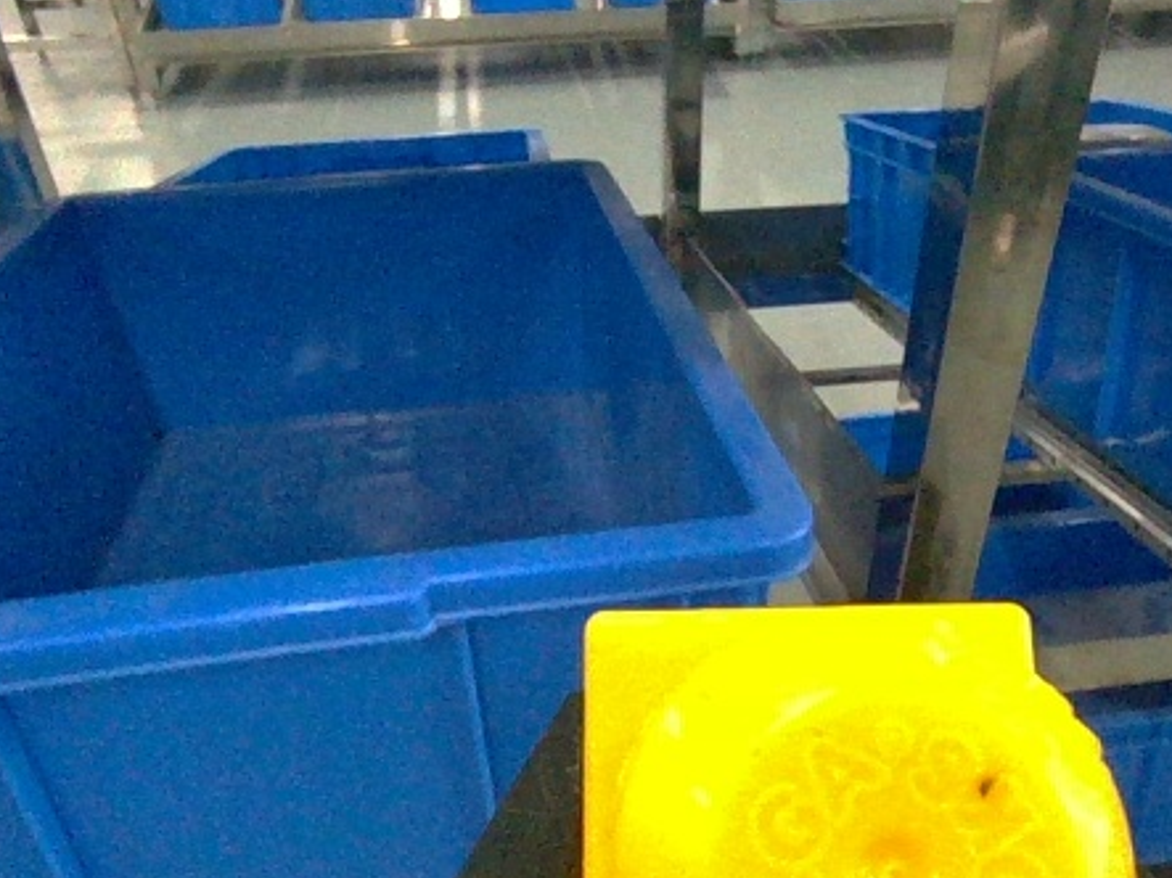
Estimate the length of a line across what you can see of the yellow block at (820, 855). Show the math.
Actual span ≈ 3.5 cm
Opposite edges: (586, 855), (1133, 855)
Span in the image = 1133 − 586 = 547 px
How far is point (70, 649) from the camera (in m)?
0.278
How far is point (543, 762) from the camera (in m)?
0.079
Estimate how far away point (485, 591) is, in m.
0.296
